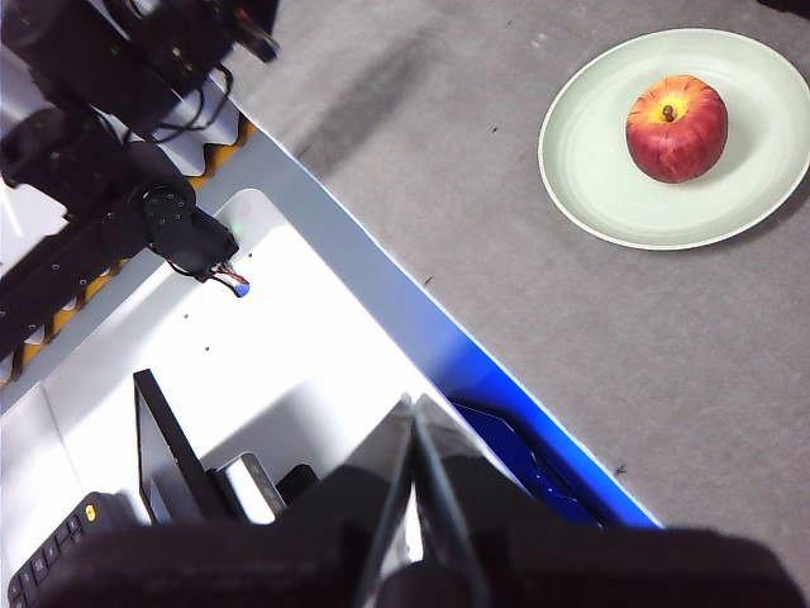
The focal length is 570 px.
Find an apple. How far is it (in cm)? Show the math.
Location: (676, 127)
Opposite edges: (641, 93), (713, 165)
Apparent size = √((713 - 641)² + (165 - 93)²) = 102 px
Physical size ≈ 7.4 cm
Distance from the camera = focal length × physical size / apparent size = 570 × 7.4 / 102 = 41.4 cm
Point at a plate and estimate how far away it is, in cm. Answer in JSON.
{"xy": [595, 152], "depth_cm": 49.2}
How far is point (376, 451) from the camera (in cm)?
10.1
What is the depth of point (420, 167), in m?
0.552
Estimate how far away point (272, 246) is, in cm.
58.4
